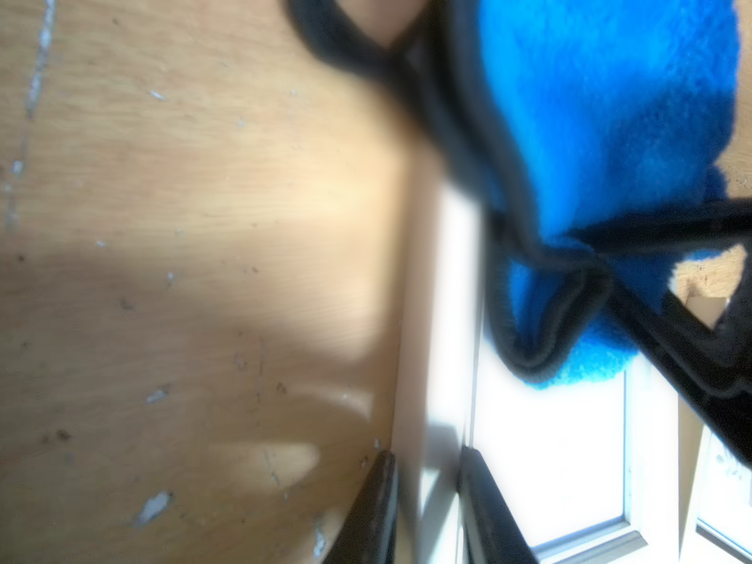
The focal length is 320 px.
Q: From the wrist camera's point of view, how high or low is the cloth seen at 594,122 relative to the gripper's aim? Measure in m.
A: 0.086 metres up in the wrist view.
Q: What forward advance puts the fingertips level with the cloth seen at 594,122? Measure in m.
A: Close to 0.035 metres.
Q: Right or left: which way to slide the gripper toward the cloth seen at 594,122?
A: Right!
